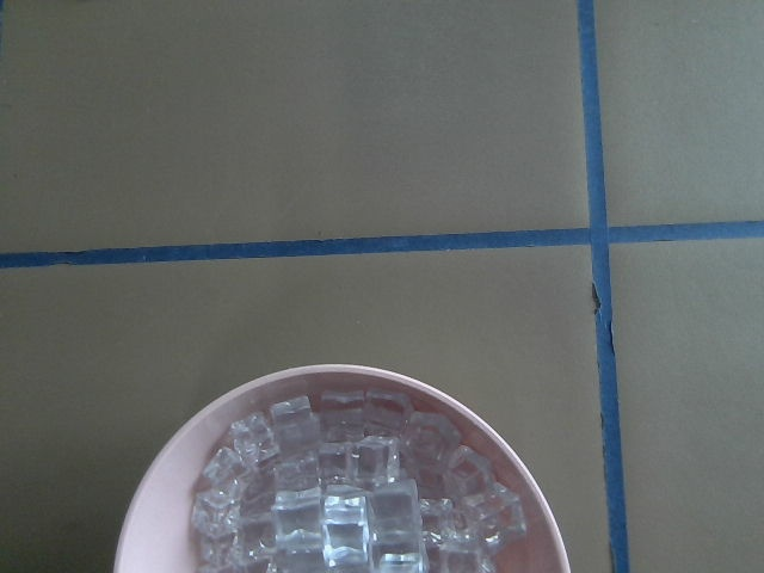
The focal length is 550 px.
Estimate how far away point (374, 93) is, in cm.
36.0
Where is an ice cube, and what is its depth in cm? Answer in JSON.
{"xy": [340, 406], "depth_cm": 29.1}
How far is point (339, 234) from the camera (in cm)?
35.4
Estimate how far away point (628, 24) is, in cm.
34.8
